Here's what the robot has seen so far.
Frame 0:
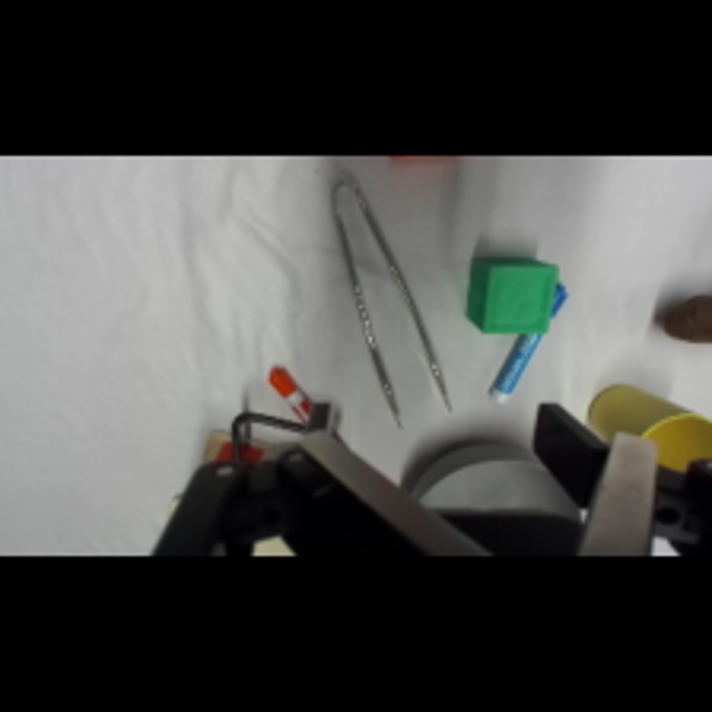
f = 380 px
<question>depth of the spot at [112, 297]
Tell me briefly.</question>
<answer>35.8cm or so.</answer>
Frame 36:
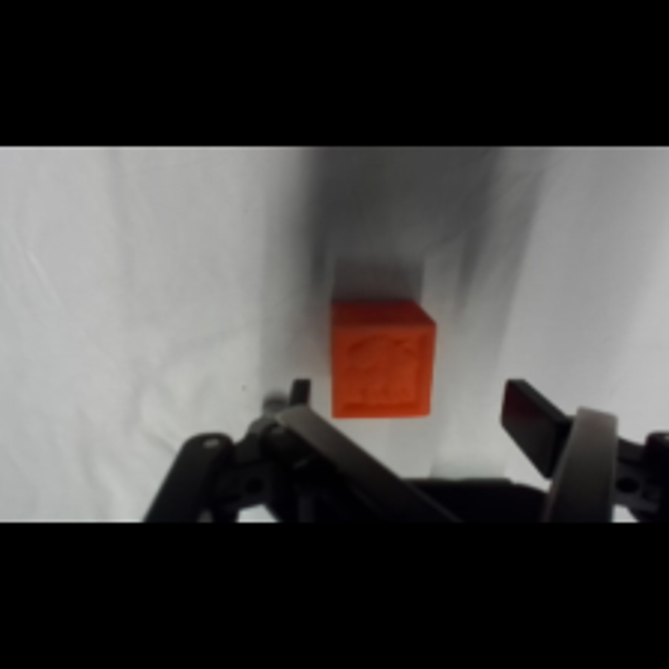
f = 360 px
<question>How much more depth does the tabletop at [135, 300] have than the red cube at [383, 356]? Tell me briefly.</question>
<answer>3.9cm, approximately.</answer>
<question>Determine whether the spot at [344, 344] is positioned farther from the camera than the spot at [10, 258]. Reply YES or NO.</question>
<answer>NO.</answer>
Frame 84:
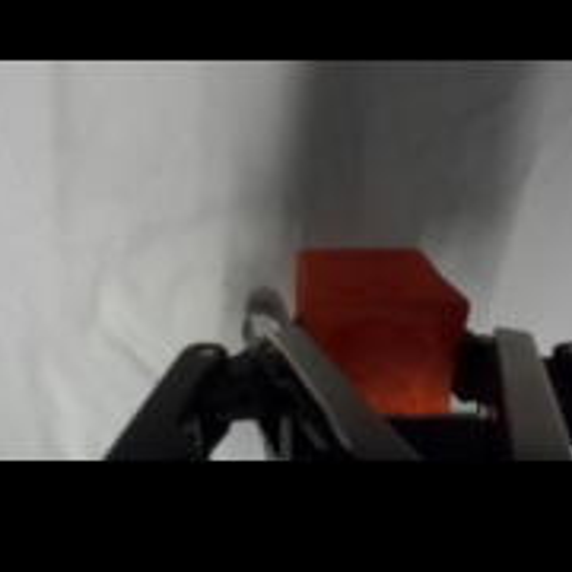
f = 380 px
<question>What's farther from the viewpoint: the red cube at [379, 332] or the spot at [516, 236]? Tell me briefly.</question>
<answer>I think the spot at [516, 236].</answer>
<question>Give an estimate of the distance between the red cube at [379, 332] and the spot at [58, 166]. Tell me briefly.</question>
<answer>I get 18.6cm.</answer>
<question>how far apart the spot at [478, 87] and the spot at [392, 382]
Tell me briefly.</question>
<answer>Roughly 14.8cm.</answer>
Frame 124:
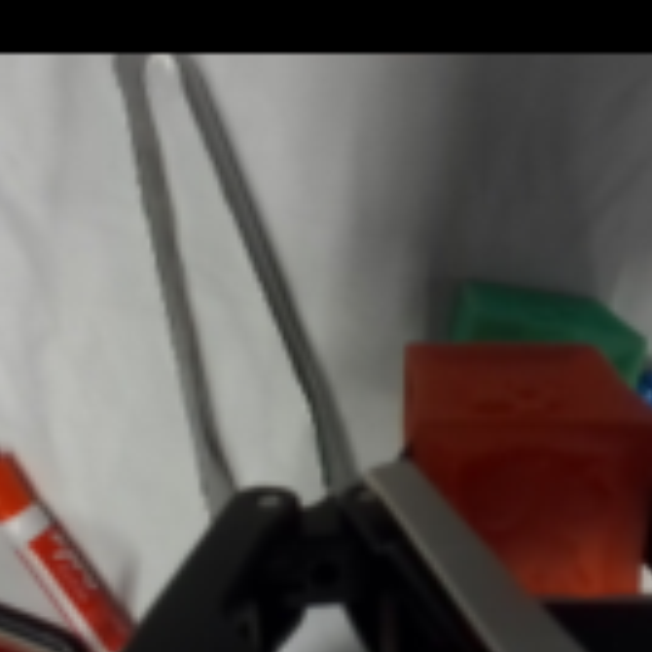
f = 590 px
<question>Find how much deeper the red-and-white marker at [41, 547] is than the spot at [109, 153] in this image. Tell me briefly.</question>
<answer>Estimated 3.5cm.</answer>
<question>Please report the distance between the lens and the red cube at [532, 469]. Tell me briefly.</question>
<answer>The red cube at [532, 469] sits about 11.8cm away.</answer>
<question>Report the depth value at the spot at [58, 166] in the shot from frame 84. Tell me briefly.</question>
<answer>20.1cm.</answer>
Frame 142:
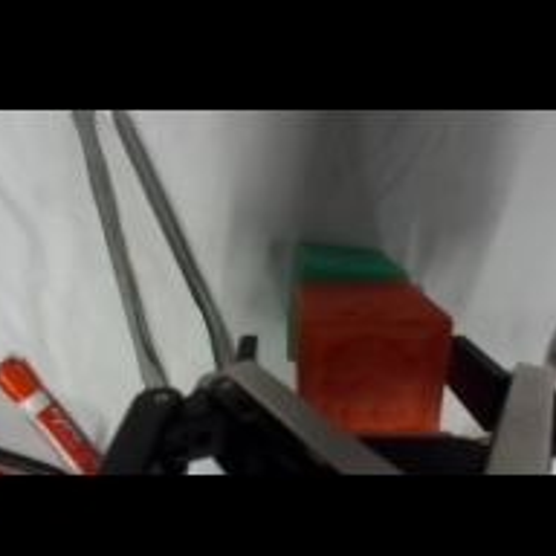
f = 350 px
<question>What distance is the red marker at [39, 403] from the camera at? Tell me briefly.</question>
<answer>Depth: 23.8cm.</answer>
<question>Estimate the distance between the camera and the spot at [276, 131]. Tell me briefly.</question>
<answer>Close to 20.0cm.</answer>
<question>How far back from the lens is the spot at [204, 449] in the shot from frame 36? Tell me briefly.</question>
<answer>9.8cm or so.</answer>
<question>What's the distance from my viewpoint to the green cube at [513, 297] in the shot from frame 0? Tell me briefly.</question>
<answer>Roughly 31.4cm.</answer>
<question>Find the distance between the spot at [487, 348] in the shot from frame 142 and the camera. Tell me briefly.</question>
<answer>It's 23.0cm away.</answer>
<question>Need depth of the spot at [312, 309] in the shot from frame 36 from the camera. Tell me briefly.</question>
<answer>I'd say 23.4cm.</answer>
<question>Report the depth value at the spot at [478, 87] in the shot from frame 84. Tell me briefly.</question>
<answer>Close to 17.8cm.</answer>
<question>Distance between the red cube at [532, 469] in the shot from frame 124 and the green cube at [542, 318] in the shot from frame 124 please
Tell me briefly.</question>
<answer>The distance is about 7.3cm.</answer>
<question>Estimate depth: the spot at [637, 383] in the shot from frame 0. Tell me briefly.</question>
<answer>Roughly 39.3cm.</answer>
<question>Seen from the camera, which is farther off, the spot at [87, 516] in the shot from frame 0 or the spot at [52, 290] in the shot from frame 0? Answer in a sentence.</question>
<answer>The spot at [87, 516] in the shot from frame 0 sits farther back.</answer>
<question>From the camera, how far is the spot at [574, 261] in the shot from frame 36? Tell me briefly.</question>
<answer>I'd estimate 22.6cm.</answer>
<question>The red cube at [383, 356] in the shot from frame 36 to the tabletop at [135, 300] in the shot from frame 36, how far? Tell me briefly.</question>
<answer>Estimated: 16.2cm.</answer>
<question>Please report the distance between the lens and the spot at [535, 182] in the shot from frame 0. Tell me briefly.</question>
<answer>32.8cm or so.</answer>
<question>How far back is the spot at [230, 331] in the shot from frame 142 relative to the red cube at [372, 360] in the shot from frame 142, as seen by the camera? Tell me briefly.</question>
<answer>Approximately 10.7cm.</answer>
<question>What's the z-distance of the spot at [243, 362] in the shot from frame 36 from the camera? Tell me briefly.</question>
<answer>24.4cm or so.</answer>
